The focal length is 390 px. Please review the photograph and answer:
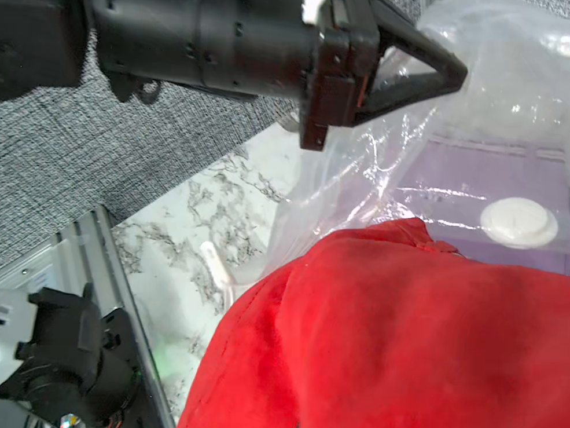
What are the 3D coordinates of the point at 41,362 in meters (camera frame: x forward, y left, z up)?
(0.360, 0.198, -0.115)

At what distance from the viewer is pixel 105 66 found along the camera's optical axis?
211 mm

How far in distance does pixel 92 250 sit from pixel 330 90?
568mm

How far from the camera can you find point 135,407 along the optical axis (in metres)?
0.463

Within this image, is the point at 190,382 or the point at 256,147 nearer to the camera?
the point at 190,382

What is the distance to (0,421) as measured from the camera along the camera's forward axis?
514 millimetres

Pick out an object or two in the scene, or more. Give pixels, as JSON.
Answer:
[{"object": "round white valve disc", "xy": [519, 223]}]

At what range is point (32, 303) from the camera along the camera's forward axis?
374mm

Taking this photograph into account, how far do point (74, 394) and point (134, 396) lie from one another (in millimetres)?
90

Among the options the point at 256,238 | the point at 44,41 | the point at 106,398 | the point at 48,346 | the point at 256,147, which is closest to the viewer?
the point at 44,41

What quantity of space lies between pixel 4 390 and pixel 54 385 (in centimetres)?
3.4

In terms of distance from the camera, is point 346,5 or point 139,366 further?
point 139,366

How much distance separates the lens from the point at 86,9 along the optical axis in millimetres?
194

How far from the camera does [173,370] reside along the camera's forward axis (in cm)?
48.4

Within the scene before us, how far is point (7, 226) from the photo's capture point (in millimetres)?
671

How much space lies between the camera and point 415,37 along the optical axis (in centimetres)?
20.6

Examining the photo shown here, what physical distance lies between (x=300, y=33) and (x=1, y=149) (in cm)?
57.9

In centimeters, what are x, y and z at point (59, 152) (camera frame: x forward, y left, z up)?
(65.0, 33.4, 8.7)
